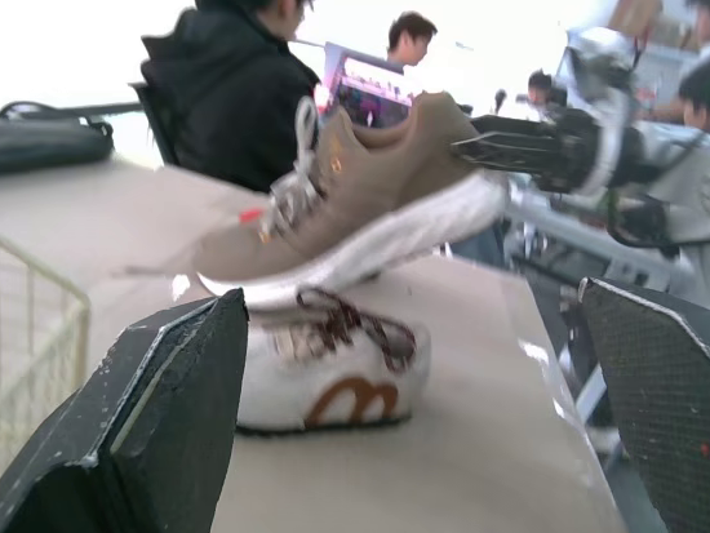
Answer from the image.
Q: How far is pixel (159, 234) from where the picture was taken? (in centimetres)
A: 52.4
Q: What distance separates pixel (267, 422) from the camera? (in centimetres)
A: 31.3
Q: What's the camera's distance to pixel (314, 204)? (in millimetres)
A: 389
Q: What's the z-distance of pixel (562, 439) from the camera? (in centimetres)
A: 38.3
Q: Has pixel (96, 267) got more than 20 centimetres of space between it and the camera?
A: yes
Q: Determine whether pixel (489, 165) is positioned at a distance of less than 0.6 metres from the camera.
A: yes
